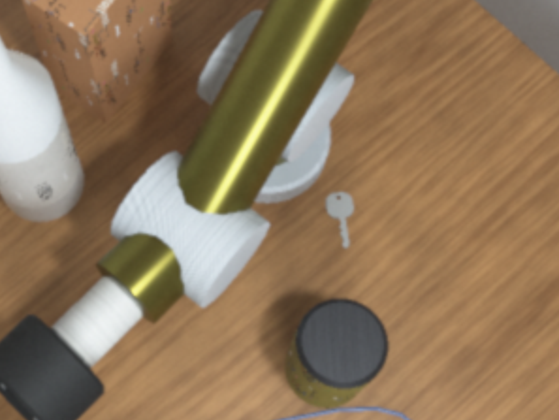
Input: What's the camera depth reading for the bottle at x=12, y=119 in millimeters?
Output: Close to 695 mm.
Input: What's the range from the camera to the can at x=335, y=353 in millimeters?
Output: Somewhere near 746 mm.
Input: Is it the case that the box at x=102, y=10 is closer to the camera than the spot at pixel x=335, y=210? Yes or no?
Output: yes
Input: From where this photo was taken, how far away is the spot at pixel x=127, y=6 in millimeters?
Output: Close to 797 mm.
